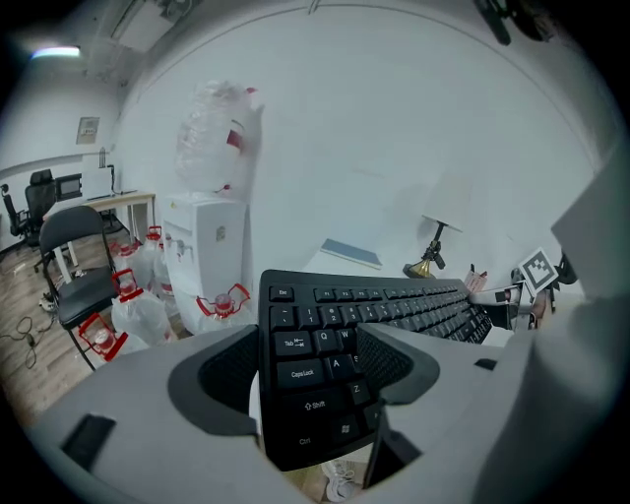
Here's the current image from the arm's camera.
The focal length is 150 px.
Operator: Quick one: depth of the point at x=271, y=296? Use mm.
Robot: Approx. 103 mm
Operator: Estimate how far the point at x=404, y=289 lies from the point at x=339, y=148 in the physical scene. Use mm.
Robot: Approx. 584 mm
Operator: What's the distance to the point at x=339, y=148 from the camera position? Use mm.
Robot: Approx. 510 mm
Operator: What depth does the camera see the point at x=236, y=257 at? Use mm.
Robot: Approx. 718 mm
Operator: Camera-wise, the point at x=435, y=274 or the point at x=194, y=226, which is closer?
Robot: The point at x=194, y=226
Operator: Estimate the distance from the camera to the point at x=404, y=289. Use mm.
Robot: Approx. 131 mm
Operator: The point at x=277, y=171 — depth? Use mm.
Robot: Approx. 600 mm
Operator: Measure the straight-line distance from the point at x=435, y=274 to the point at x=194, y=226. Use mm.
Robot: Approx. 983 mm
